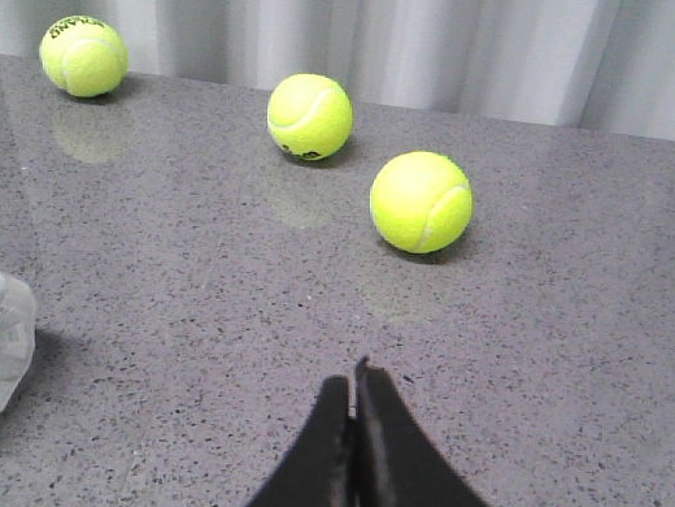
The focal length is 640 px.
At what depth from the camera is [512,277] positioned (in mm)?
416

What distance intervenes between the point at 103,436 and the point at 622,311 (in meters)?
0.305

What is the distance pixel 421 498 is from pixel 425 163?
13.30 inches

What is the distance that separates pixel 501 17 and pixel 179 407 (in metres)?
0.474

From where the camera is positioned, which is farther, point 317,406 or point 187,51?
point 187,51

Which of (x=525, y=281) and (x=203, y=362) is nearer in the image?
(x=203, y=362)

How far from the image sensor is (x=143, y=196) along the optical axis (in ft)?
1.466

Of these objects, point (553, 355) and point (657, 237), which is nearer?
point (553, 355)

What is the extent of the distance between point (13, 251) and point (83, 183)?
0.273 feet

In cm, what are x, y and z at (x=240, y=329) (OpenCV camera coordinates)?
(-5.3, 4.1, 35.0)

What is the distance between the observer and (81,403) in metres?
0.300

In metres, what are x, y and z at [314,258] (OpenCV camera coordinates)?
(-0.015, 0.003, 0.410)

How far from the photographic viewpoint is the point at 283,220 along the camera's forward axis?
0.441 m

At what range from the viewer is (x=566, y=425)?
32.0 centimetres

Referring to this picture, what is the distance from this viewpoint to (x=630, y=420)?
327mm

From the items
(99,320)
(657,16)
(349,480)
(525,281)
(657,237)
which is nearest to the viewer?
(349,480)

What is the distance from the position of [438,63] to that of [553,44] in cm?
10.7

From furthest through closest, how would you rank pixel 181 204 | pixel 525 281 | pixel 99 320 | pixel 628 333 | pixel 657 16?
pixel 657 16 > pixel 181 204 > pixel 525 281 > pixel 628 333 > pixel 99 320

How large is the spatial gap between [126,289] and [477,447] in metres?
0.209

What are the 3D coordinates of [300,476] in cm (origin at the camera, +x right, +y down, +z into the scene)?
(-0.5, 2.8, 8.1)

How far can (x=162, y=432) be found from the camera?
0.958ft

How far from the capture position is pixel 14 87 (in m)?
0.562

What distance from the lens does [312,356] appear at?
0.339 meters
